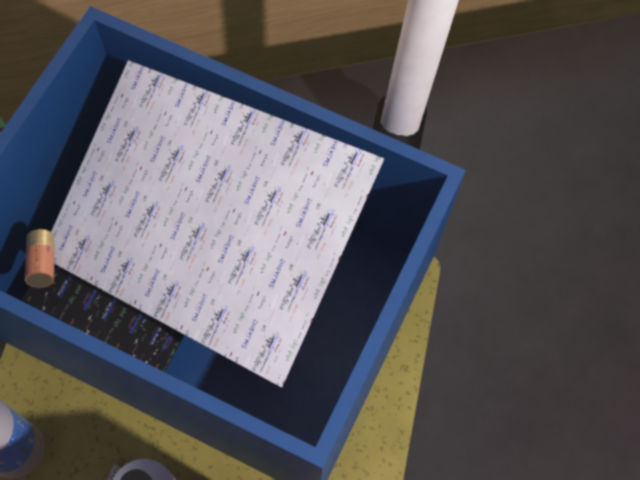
Question: What depth does the camera see the battery @ column 39, row 258 at, in millimetres? Roughly is fine. Number only.
Answer: 886

Question: For this image, determine the depth of the point at column 321, row 418. Use millimetres. Roughly is fine. Number only.
Answer: 997

Question: Estimate how far from the lens the point at column 116, row 69 is. Use millimetres. Roughly is fine. Number only.
Answer: 998

Question: How far does the point at column 342, row 422 lie from the point of view of this shot, in millimetres? Roughly is fine. Number only.
Answer: 779

Question: distance from camera to the point at column 381, row 264, in millimetres? Roughly is fine. Number only.
Answer: 1064

